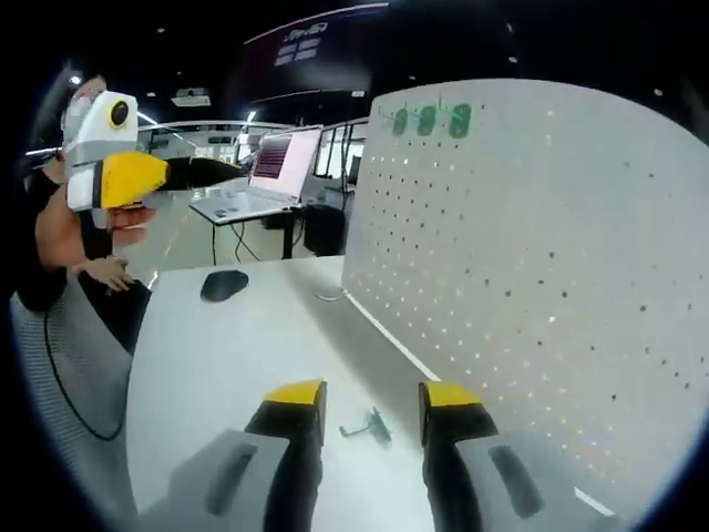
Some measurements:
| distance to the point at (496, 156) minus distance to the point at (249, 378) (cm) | -4.5 |
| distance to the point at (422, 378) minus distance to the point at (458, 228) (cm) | 4.7 |
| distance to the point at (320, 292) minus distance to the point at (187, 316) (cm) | 15.9 |
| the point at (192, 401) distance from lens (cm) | 16.9 |
